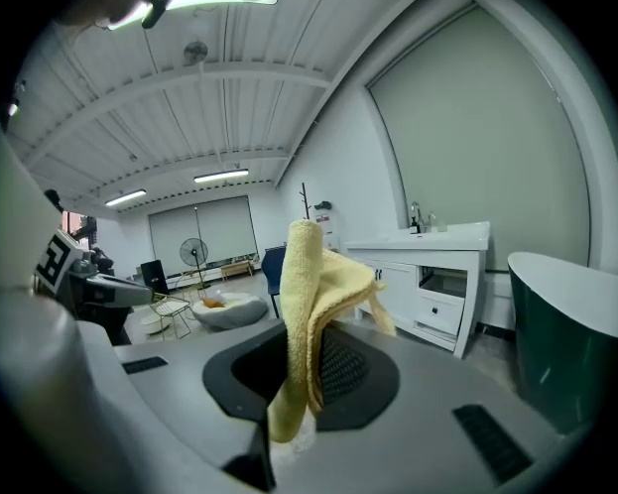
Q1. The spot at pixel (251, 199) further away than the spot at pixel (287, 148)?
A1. yep

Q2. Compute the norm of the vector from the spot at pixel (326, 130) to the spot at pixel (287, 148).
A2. approximately 1.39 m

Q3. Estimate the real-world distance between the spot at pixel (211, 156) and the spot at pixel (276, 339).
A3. approximately 3.64 m

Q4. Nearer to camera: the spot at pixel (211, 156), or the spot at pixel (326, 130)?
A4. the spot at pixel (326, 130)

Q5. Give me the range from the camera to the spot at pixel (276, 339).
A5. approximately 0.08 m

